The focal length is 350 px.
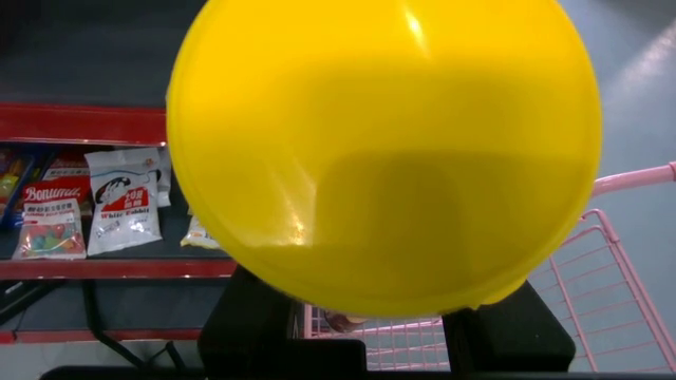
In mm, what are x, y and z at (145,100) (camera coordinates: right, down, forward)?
(-185, -93, 341)

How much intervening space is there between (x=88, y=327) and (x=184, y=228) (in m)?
0.551

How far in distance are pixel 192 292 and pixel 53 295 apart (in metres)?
0.392

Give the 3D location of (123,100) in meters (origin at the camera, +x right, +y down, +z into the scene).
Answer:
(-0.206, -0.093, 0.339)

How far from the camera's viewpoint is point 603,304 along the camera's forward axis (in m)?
1.235

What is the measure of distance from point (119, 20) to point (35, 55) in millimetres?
98

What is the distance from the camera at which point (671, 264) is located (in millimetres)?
1358

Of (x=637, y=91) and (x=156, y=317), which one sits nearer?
(x=156, y=317)

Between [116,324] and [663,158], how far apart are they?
2.427 meters

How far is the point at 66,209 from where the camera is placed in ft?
2.236

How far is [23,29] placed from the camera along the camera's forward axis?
392 mm

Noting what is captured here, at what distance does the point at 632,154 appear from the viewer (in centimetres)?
169.6

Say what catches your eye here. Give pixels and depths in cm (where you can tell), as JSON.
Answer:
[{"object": "snack bags", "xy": [121, 202], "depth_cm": 69.7}, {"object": "round yellow plastic lid", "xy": [387, 148]}, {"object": "pink wire cart", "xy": [623, 264]}]

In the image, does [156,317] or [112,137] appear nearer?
[112,137]

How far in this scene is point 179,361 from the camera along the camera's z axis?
1.004 m

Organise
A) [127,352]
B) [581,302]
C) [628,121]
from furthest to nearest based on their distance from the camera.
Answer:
[628,121]
[581,302]
[127,352]

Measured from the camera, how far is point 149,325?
3.240ft

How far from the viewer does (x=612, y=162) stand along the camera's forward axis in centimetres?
165.5
